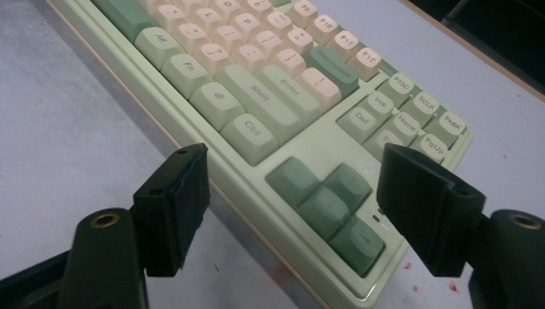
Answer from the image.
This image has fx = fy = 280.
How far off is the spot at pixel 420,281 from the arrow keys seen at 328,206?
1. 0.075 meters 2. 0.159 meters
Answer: 1
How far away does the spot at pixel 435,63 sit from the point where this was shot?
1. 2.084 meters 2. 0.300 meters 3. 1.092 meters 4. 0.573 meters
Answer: 2
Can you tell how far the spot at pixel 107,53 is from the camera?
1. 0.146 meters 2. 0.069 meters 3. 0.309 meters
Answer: 1
